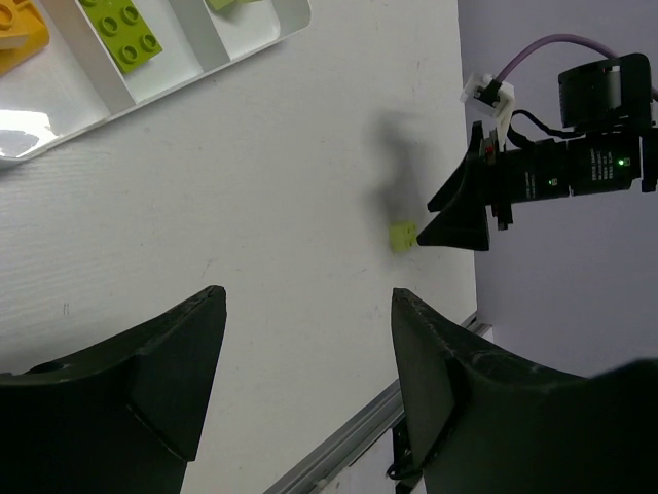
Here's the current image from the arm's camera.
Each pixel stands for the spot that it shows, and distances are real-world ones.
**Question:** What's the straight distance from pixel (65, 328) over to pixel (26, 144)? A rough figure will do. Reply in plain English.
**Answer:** Roughly 103 millimeters in a straight line.

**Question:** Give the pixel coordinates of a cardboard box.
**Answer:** I don't see any cardboard box in this image.

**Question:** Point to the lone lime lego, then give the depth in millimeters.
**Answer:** (404, 237), 493 millimeters

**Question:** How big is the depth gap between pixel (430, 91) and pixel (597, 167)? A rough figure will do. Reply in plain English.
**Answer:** Roughly 218 millimeters farther from the camera.

